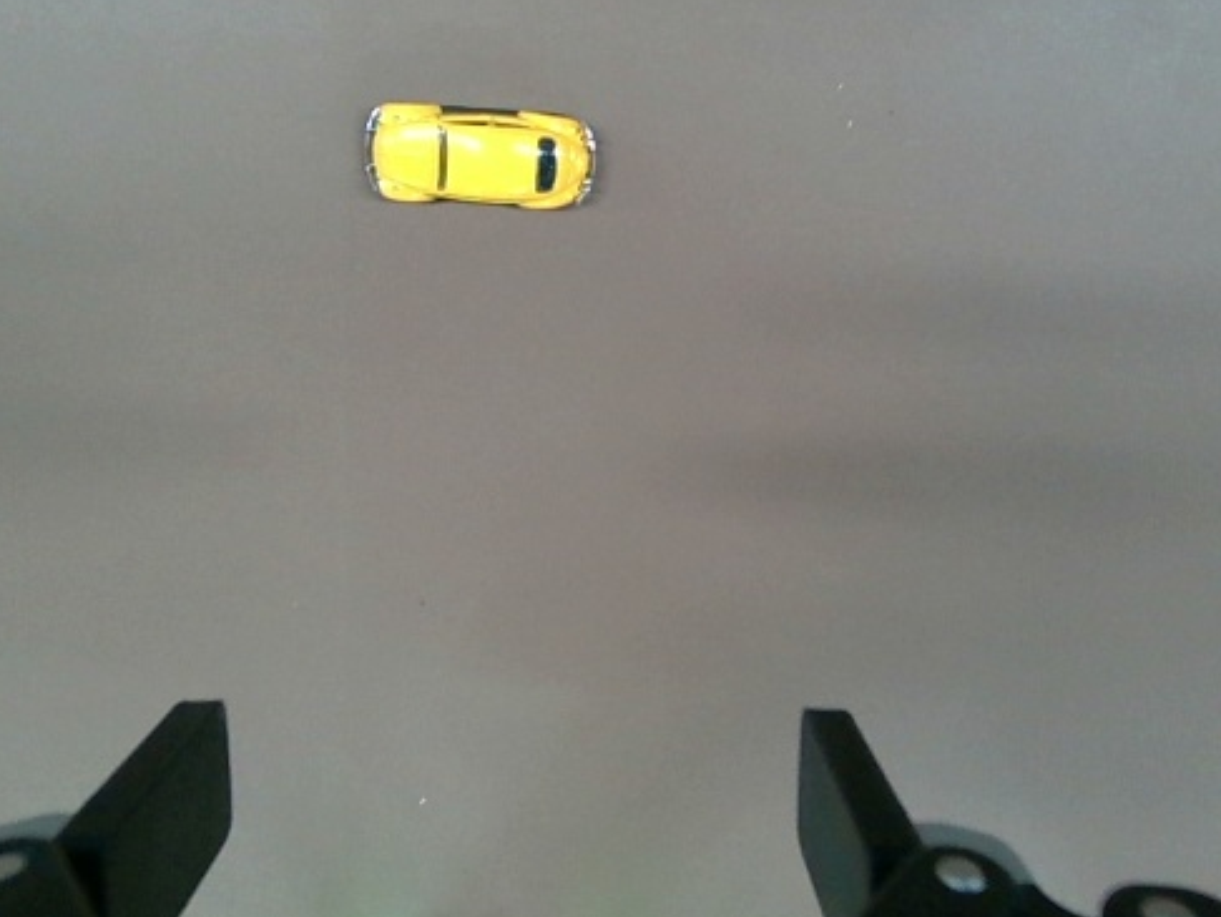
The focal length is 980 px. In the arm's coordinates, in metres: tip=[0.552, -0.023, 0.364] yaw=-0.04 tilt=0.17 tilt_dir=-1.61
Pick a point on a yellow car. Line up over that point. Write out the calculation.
Yellow car: pixel (433, 151)
Spot straight below the gripper: (558, 296)
Offset right in the image ≈ -0.058 m
Offset up in the image ≈ 0.077 m
Image right, in the arm's axes = (cos(yaw), sin(yaw)) = (cos(-0.04), sin(-0.04)) = (0.999, -0.040)
Image up, in the arm's axes = (-sin(yaw), cos(yaw)) = (0.040, 0.999)
Move = offset right * image right + offset up * image up = -0.058 * (0.999, -0.040) + 0.077 * (0.040, 0.999) = (-0.055, 0.079) m
Target = tip + move = (0.552, -0.023) + (-0.055, 0.079) = (0.497, 0.056) m
Distance to move = sqrt((-0.055)^2 + 0.079^2) = 0.096 m
Already lined up (within 0.02 m)? 0.096 >= 0.02, so no
